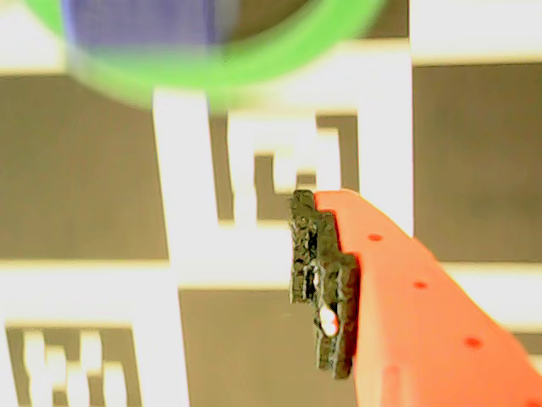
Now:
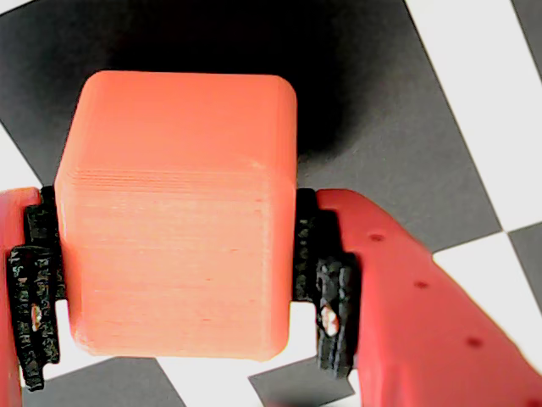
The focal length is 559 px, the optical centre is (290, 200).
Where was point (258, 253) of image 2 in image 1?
out of view
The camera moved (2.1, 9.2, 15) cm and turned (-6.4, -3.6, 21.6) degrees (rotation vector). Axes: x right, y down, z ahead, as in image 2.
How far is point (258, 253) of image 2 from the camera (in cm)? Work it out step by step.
Same point in image 1: out of view, so can't triangulate
Depth by eye ≈ 9.0 cm
